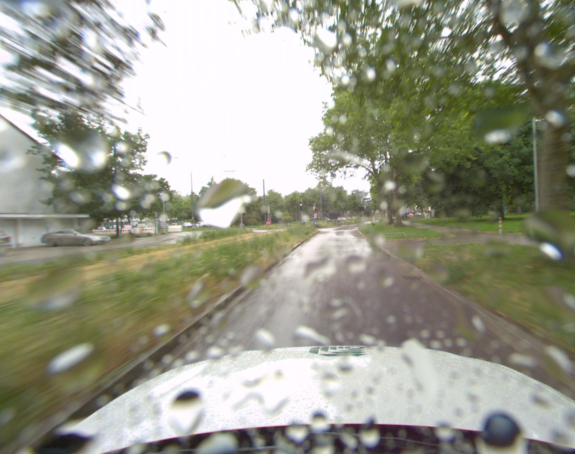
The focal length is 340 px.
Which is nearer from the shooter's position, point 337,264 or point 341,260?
point 337,264

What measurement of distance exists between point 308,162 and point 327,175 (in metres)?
2.52

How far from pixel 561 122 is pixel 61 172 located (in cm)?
4246

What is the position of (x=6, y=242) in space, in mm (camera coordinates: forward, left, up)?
(21839, 15755, -860)

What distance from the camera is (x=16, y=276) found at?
12.6m

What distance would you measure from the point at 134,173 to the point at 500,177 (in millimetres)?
40652

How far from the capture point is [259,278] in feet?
29.5

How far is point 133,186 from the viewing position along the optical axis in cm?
3777

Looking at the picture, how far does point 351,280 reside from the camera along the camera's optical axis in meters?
8.12

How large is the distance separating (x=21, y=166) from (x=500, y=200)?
150 ft

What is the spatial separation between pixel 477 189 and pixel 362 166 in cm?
1155

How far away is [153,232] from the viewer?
55801mm

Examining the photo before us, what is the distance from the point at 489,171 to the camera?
29.9m

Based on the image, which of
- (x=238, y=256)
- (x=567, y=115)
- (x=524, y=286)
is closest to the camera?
(x=524, y=286)

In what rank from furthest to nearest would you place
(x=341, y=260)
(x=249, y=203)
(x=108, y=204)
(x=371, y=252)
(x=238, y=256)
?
(x=249, y=203)
(x=108, y=204)
(x=371, y=252)
(x=341, y=260)
(x=238, y=256)

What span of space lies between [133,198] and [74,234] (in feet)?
27.2

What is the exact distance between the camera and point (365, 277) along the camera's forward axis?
8444mm

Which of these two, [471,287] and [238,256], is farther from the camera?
[238,256]

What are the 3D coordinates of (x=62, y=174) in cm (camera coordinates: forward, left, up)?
(3786, 2239, 526)

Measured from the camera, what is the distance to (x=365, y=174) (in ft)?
117

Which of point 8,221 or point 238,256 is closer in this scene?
point 238,256

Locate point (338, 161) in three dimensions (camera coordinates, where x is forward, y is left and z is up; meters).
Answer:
(36.97, -5.89, 7.11)

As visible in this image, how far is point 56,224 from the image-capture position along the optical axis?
32.5 meters
